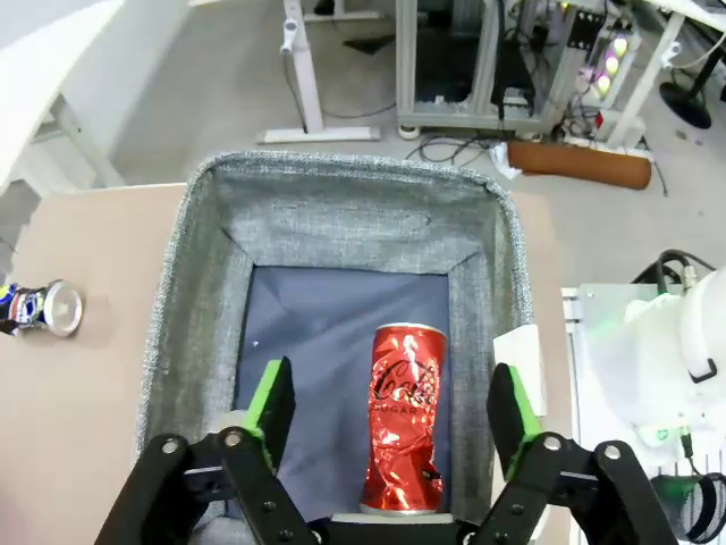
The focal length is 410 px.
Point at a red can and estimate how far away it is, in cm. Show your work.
Pixel: (405, 436)
Opposite edges: (369, 415), (436, 420)
Span in pixels = sqrt((436 - 369)^2 + (420 - 415)^2) = 67 px
Physical span ≈ 4.3 cm
Distance = focal length * physical span / span in pixels = 410 * 4.3 / 67 = 26.3 cm
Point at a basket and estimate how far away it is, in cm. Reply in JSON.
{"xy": [342, 209], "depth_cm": 31.3}
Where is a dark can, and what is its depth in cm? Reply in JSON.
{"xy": [40, 310], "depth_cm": 29.9}
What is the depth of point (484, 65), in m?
1.127
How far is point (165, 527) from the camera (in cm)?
7.6
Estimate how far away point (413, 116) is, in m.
1.386
